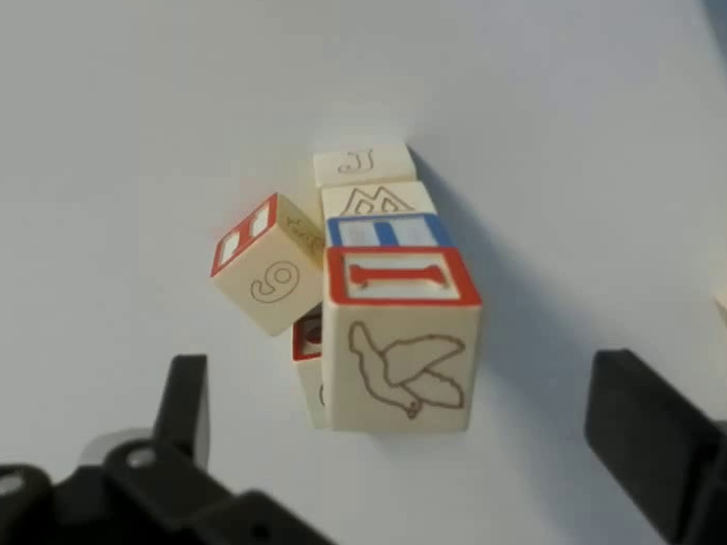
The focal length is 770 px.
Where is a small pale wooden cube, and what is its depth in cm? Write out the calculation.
Position in the image: (379, 163)
Opposite edges: (314, 170), (412, 160)
Apparent span = sqrt((412 - 314)^2 + (170 - 160)^2) = 99 px
Real span ≈ 3.0 cm
Depth = focal length * real span / apparent span = 770 * 3.0 / 99 = 23.3 cm
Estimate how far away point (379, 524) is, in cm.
33.4
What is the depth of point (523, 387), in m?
0.297
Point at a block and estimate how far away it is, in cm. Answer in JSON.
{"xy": [403, 304], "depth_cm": 15.8}
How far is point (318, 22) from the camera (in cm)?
23.3
